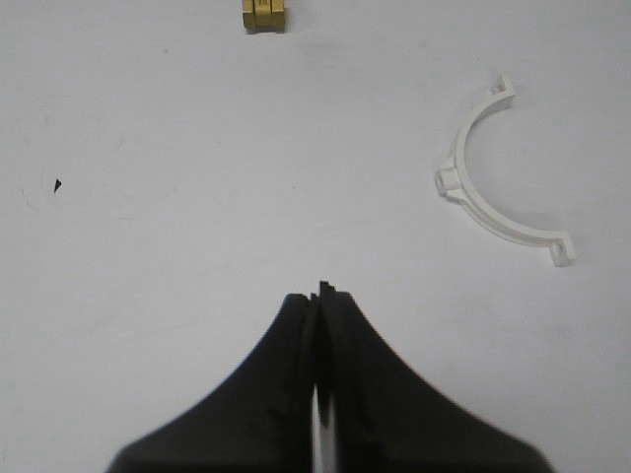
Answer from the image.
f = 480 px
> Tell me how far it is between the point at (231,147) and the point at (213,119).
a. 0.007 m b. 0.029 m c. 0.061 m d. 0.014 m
b. 0.029 m
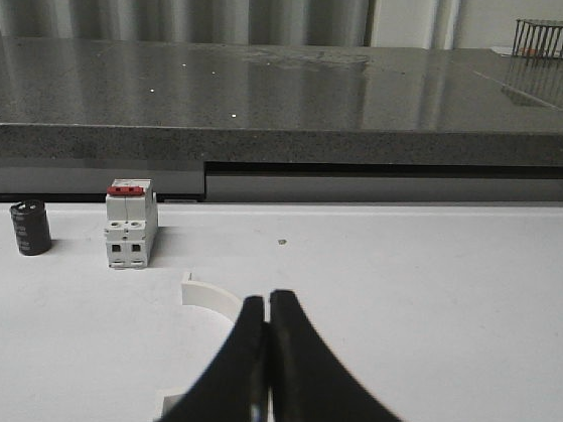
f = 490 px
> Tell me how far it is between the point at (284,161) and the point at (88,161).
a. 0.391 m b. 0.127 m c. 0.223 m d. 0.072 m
c. 0.223 m
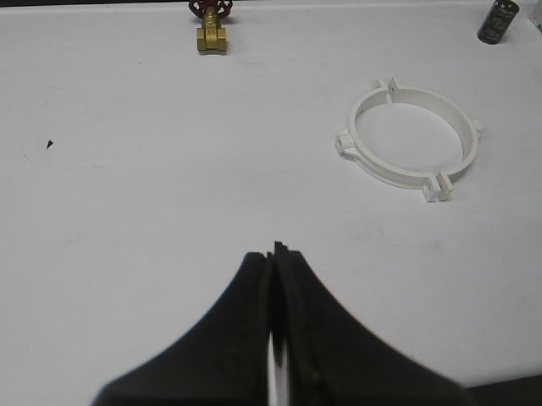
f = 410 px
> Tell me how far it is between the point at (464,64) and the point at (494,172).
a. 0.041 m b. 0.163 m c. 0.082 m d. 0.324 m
b. 0.163 m
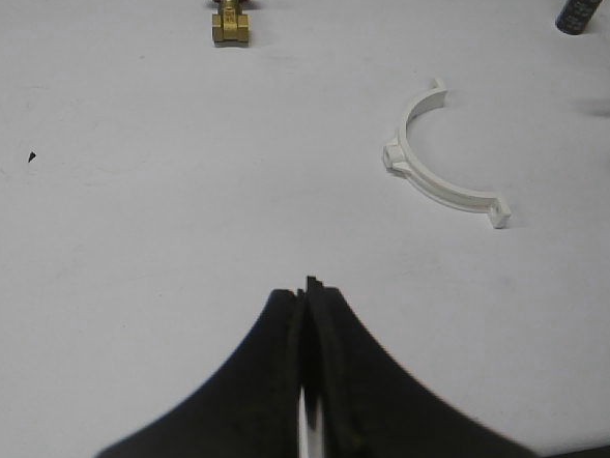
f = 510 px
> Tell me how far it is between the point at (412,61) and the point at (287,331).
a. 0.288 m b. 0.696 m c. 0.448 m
c. 0.448 m
